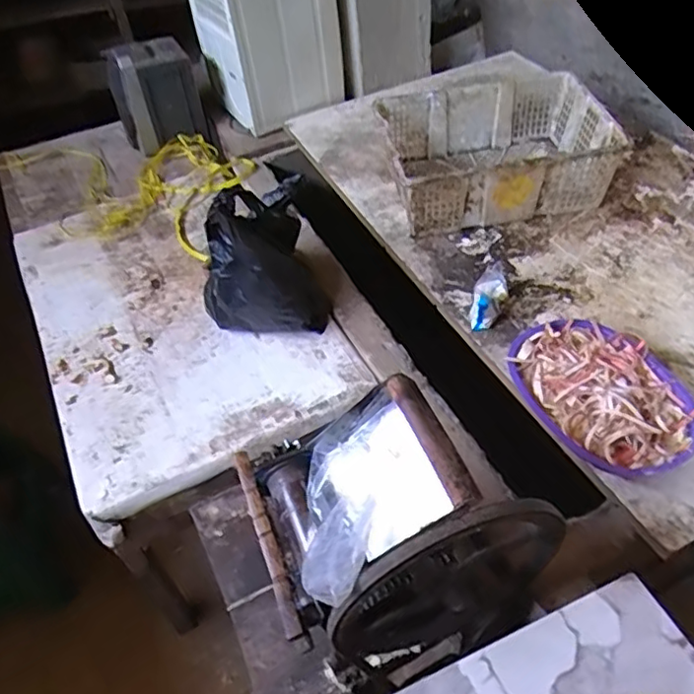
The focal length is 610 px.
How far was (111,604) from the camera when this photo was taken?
1389 mm

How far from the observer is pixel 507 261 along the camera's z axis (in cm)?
126.6

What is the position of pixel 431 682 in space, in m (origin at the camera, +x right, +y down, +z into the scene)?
(0.077, 0.307, 0.558)

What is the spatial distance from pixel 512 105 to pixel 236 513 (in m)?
1.152

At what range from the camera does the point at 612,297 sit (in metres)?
1.169

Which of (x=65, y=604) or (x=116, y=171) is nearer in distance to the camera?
(x=65, y=604)

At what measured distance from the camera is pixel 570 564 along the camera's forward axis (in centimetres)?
88.6

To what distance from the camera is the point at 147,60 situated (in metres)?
1.678

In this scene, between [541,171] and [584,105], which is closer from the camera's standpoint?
[541,171]

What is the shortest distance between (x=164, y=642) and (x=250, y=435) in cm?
64.6

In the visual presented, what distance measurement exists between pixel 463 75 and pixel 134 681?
181.5cm

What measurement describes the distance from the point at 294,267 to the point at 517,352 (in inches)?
17.53

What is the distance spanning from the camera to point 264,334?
120.3cm

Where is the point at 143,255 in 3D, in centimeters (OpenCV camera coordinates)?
(-47.1, -21.1, 141.0)

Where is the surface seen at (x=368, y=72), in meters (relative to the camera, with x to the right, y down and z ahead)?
(0.061, -0.795, 1.766)

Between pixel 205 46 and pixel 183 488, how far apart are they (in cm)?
129.2

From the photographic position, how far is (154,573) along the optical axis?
1407 millimetres

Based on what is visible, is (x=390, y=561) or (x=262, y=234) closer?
(x=390, y=561)

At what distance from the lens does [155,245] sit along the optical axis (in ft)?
4.771

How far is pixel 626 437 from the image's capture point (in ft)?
2.824

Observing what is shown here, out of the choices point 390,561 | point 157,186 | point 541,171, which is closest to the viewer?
point 390,561

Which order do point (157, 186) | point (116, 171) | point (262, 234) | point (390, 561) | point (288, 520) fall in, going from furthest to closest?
1. point (116, 171)
2. point (157, 186)
3. point (262, 234)
4. point (288, 520)
5. point (390, 561)

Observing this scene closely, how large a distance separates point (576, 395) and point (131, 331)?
855mm
